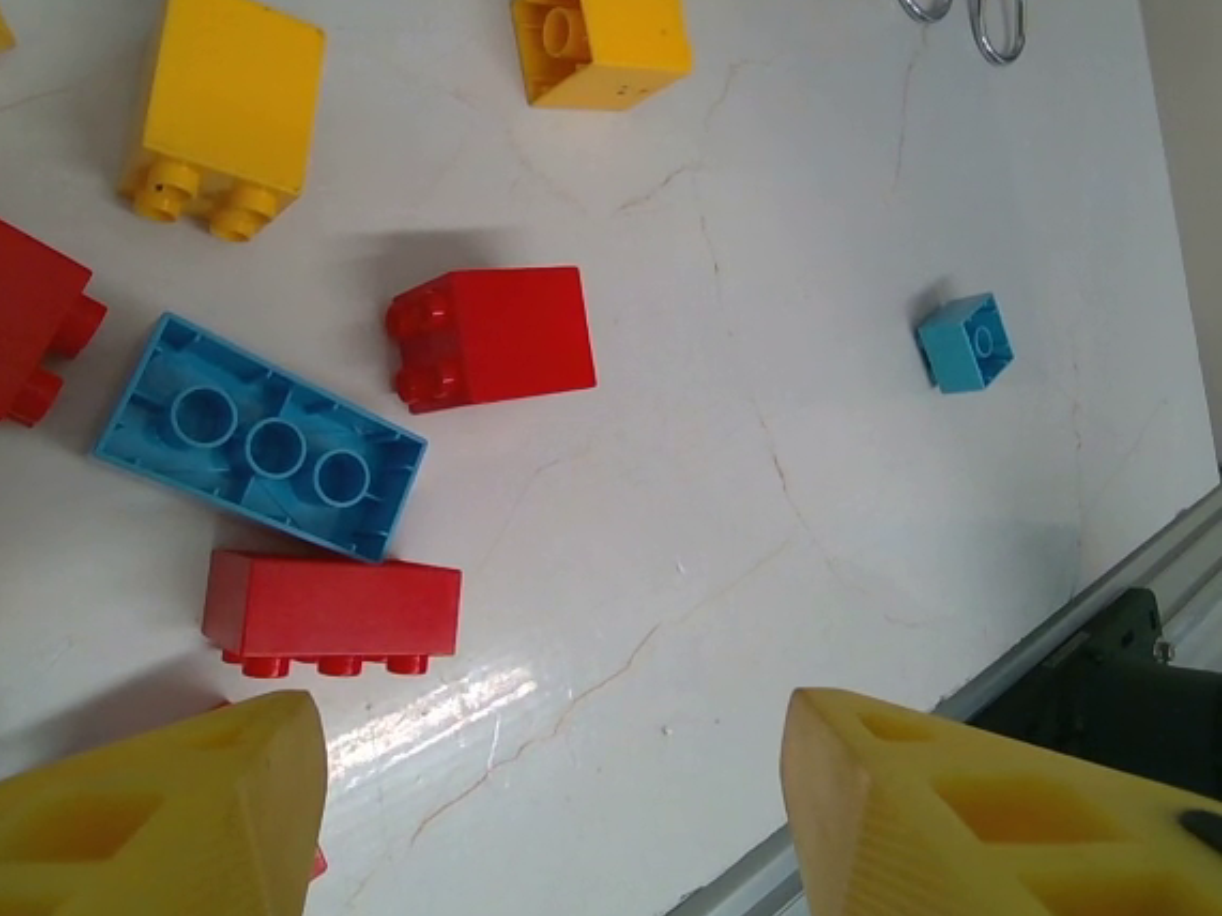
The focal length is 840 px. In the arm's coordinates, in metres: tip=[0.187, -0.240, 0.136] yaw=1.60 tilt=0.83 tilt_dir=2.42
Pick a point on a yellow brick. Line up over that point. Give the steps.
Yellow brick: pixel (225, 133)
Going straight down, the gripper lands at: (279, 646)
Gap right in the picture ≈ -0.014 m
Gap up in the picture ≈ 0.101 m
Picture right, in the arm's axes = (cos(yaw), sin(yaw)) = (cos(1.60), sin(1.60)) = (-0.029, 1.000)
Picture up, in the arm's axes = (-sin(yaw), cos(yaw)) = (-1.000, -0.029)
Move = gap right × picture right + gap up × picture up = -0.014 × (-0.029, 1.000) + 0.101 × (-1.000, -0.029) = (-0.101, -0.017) m
Goal = tip + move = (0.187, -0.240) + (-0.101, -0.017) = (0.086, -0.257) m
Distance to move = √((-0.101)² + (-0.017)²) = 0.102 m
Already lined up (within 0.02 m)? 0.102 ≥ 0.02, so no
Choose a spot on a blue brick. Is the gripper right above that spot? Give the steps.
Blue brick: pixel (217, 422)
Going straight down, the gripper lands at: (279, 646)
Gap right in the picture ≈ -0.010 m
Gap up in the picture ≈ 0.045 m
Picture right, in the arm's axes = (cos(yaw), sin(yaw)) = (cos(1.60), sin(1.60)) = (-0.029, 1.000)
Picture up, in the arm's axes = (-sin(yaw), cos(yaw)) = (-1.000, -0.029)
Move = gap right × picture right + gap up × picture up = -0.010 × (-0.029, 1.000) + 0.045 × (-1.000, -0.029) = (-0.045, -0.011) m
Goal = tip + move = (0.187, -0.240) + (-0.045, -0.011) = (0.142, -0.251) m
Distance to move = √((-0.045)² + (-0.011)²) = 0.046 m
Lined up (within 0.02 m)? 0.046 ≥ 0.02, so no
